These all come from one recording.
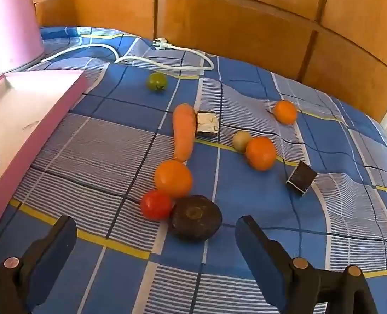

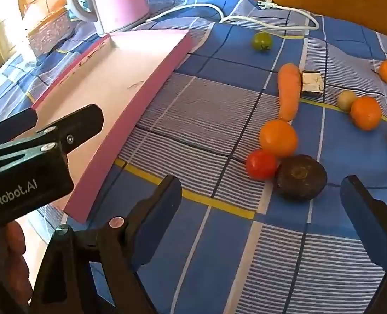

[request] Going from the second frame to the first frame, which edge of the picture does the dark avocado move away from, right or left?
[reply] right
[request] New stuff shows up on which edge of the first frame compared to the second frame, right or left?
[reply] right
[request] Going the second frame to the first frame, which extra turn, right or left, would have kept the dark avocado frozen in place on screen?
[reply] left
